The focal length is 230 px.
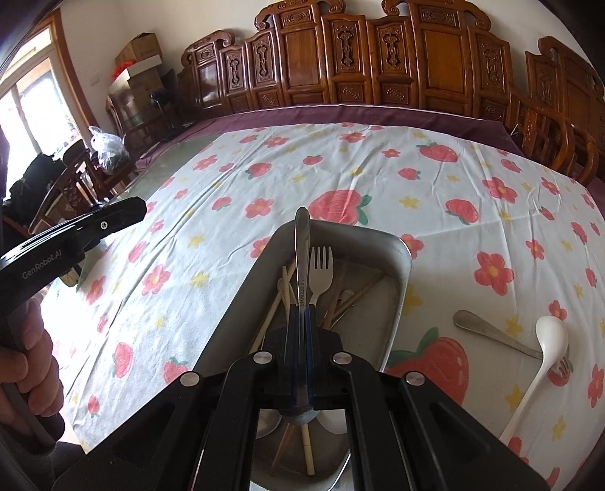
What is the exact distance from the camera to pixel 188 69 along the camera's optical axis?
3.761ft

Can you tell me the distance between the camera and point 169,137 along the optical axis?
4.099 feet

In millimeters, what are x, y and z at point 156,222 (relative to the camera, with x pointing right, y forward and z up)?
(-281, 386, 63)

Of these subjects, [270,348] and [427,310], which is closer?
[270,348]

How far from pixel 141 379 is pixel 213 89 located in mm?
1668

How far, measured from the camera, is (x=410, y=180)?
30.8 centimetres

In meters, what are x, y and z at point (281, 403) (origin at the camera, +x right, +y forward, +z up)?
(-0.006, 0.066, -0.049)

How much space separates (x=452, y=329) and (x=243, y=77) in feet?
5.03

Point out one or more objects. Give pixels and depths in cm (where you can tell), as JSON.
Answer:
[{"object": "glossy white spoon", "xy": [544, 348]}, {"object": "brushed metal tray", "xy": [397, 302]}, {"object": "matt pale plastic-looking fork", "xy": [320, 278]}, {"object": "polished stainless steel spoon", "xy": [301, 257], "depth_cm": 13.7}, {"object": "dull metal utensil", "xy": [491, 331], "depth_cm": 15.3}]

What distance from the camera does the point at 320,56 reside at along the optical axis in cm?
84.6

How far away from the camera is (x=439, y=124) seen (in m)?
0.66

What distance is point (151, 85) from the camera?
1129mm

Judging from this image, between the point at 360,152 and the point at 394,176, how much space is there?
96mm

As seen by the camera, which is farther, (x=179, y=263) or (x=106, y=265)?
(x=106, y=265)

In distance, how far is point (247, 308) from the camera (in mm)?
191

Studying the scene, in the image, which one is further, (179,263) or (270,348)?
(179,263)

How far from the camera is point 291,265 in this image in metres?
0.24

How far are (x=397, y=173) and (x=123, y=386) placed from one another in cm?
48.5
